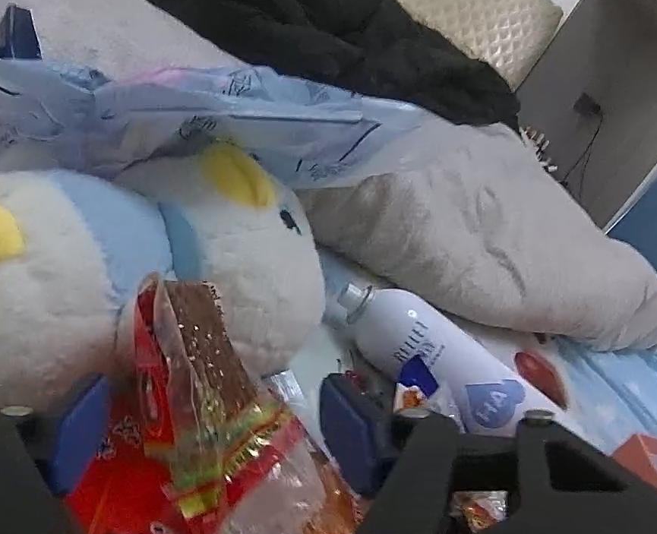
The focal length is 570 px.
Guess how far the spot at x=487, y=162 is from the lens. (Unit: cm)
The spot at x=487, y=162 sits about 72.3 centimeters away.

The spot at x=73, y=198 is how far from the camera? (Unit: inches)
Its depth is about 7.6 inches.

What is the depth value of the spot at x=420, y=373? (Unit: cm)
The spot at x=420, y=373 sits about 38.0 centimeters away.

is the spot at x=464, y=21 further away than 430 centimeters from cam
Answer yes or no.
No

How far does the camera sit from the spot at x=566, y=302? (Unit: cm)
Depth: 60.0 centimeters.

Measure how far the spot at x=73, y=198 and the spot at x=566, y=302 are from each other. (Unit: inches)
Just about 21.7 inches.

